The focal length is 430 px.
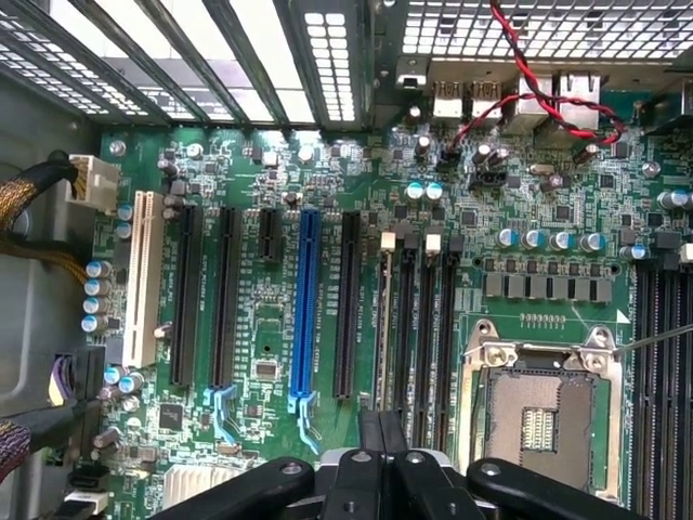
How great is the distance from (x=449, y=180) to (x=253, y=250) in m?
0.10

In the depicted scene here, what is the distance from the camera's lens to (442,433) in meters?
0.21

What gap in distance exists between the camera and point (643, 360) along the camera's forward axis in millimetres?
199

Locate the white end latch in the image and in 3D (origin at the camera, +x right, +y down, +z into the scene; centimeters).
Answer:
[389, 242], at (2.0, -1.0, 19.5)

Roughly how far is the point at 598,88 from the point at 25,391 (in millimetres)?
289

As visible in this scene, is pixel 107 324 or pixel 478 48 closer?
pixel 478 48

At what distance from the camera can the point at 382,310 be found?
0.671 ft

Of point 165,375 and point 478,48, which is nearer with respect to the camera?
point 478,48

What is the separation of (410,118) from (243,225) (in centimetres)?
9.9

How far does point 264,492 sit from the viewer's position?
84mm

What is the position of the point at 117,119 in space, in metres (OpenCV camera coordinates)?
(-0.117, -0.075, 0.217)

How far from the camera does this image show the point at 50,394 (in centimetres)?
18.7

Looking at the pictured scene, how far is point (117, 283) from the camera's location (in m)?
0.22

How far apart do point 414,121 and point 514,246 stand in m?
0.08

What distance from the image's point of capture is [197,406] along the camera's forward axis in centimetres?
21.6

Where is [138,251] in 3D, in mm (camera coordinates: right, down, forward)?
(-101, -6, 206)

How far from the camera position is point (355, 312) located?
0.693 ft
